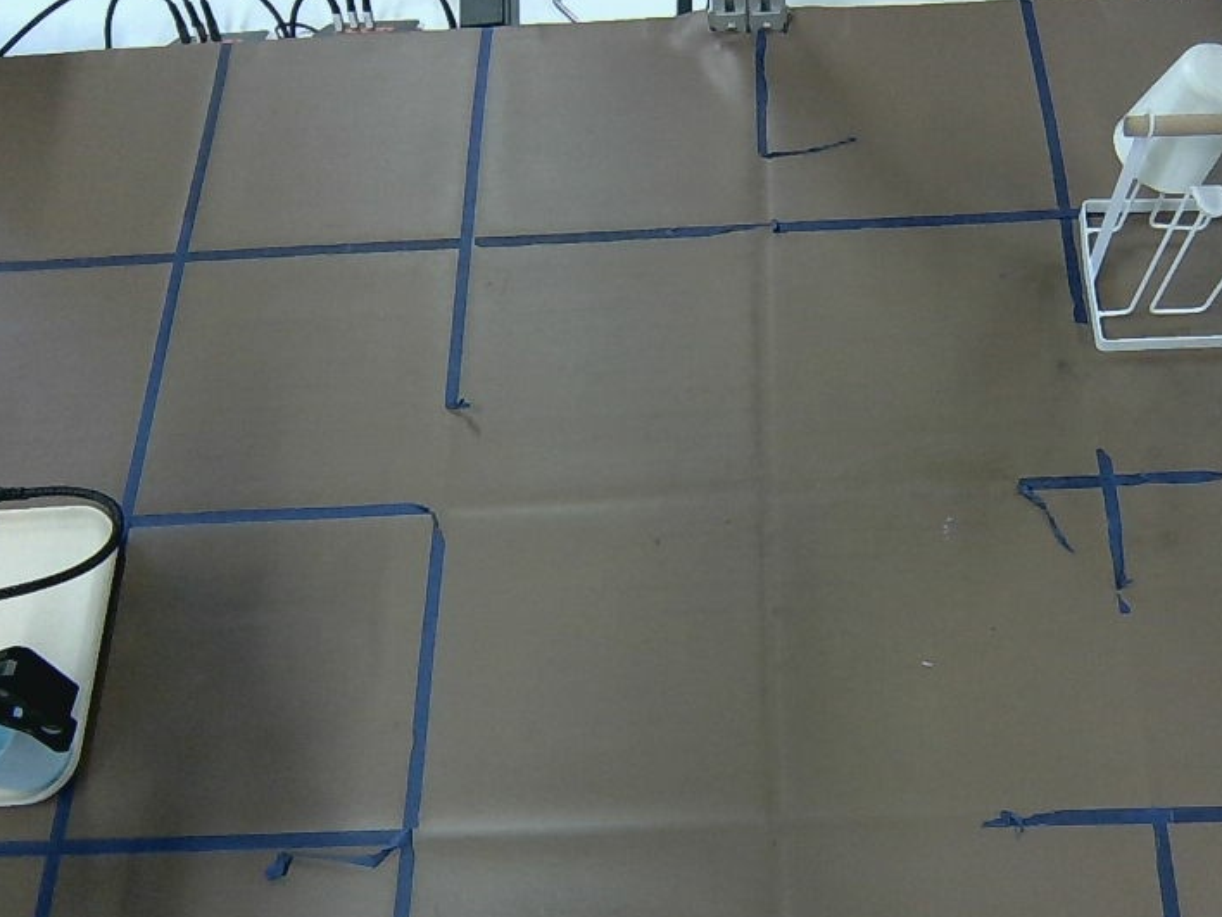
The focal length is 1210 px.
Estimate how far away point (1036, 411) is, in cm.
90.1
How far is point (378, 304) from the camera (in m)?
0.974
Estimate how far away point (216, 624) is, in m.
0.869
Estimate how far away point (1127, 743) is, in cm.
79.5
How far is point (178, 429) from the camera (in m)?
0.938
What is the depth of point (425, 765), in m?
0.815
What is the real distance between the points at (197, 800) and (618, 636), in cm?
30.1
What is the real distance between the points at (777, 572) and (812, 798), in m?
0.161
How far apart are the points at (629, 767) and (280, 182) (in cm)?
60.2
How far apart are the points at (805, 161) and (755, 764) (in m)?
0.505
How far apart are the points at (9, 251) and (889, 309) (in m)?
0.744
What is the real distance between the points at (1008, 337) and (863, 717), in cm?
32.5
